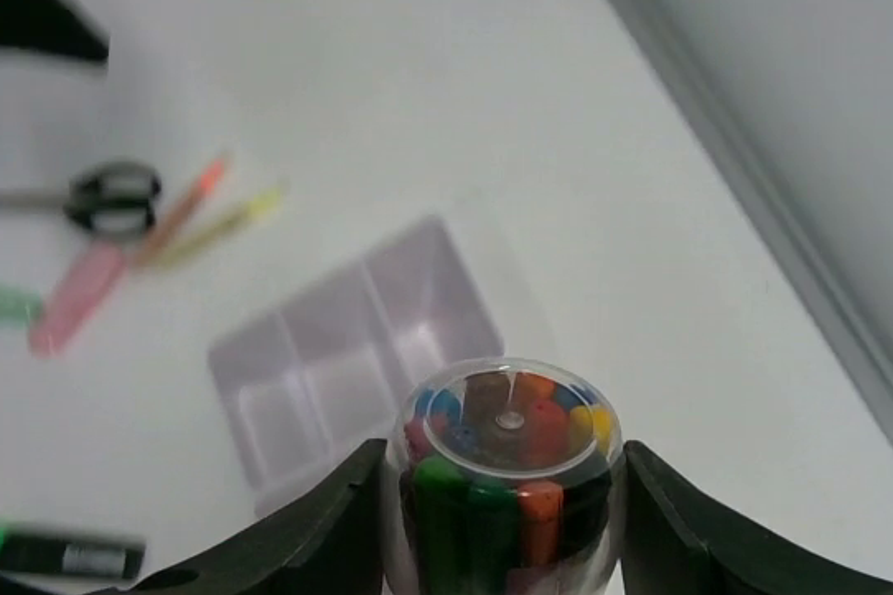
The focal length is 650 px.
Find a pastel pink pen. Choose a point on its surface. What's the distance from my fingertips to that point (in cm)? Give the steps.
Where the fingertips would meet: at (503, 461), depth ≈ 14.9 cm
Pastel pink pen: at (93, 277), depth ≈ 44.6 cm
Forward = object depth - fingertip depth = 44.6 - 14.9 = 29.7 cm
Right of the fingertips ≈ -29.1 cm
Down from the fingertips ≈ -8.4 cm
Total distance = sqrt(forward^2 + right^2 + down^2) = sqrt(29.7^2 + (-29.1)^2 + (-8.4)^2) = 42.4 cm
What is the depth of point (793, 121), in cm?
56.8
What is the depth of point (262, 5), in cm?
57.2
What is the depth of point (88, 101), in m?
0.505
